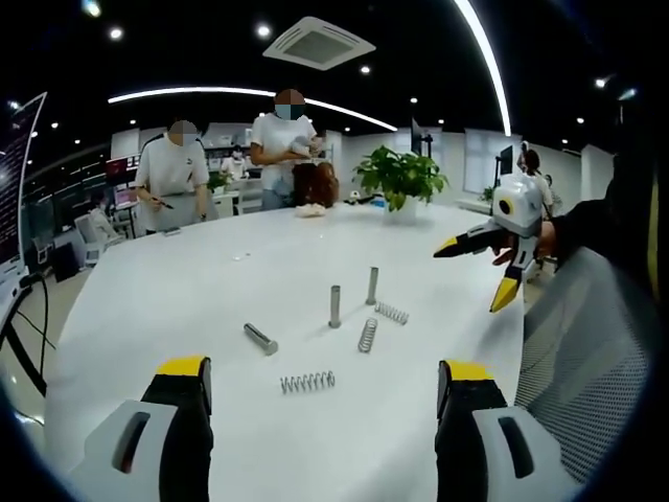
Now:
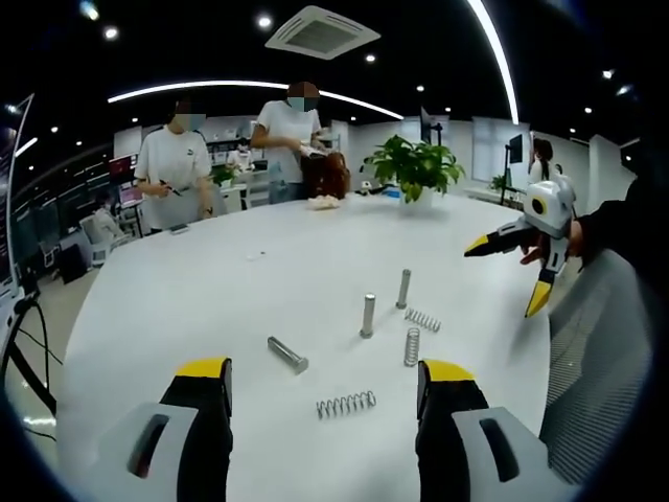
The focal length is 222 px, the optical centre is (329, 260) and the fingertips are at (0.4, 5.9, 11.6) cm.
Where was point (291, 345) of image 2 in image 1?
[264, 331]
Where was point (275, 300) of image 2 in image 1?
[255, 295]
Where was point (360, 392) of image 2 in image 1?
[321, 372]
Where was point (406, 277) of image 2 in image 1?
[374, 274]
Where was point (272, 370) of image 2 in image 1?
[245, 352]
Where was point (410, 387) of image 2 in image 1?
[370, 370]
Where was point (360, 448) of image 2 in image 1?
[317, 421]
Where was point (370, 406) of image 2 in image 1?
[330, 384]
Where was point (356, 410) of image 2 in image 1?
[317, 387]
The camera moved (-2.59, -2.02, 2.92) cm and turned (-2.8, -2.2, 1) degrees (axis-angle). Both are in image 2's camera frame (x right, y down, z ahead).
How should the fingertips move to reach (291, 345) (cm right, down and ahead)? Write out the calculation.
In image 1: (264, 331)
Lens distortion: small
Corrected for the turn = (264, 331) rotated by (2.8, 2.2, -1) degrees = (275, 320)
Disparity in y = 320 - 345 = -25 px
Pixels from centre = 320 - 260 = 60 px
Depth = (focal length · move down - pixels from centre · move ahead) / disparity = (222 · (-2.02) - 60 · 2.92) / (-25) = (-448.44 - 175.2) / (-25) = -623.64 / (-25) = 24.9 cm
Right of the camera ≈ -4.6 cm
Down from the camera ≈ 10.2 cm
Offset = (right, down, depth) - fingertips = (-4.6, 10.2, 24.9) - (0.4, 5.9, 11.6) = (-5.0, 4.3, 13.3) cm
Between the fingers? no
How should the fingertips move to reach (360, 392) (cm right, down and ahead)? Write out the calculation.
In image 1: (321, 372)
Lens distortion: too large to triangulate
Depth by eye ≈ 18.4 cm
Right of the camera ≈ 2.9 cm
Down from the camera ≈ 12.7 cm
Offset = (right, down, depth) - fingertips = (2.9, 12.7, 18.4) - (0.4, 5.9, 11.6) = (2.5, 6.8, 6.8) cm
Between the fingers? no
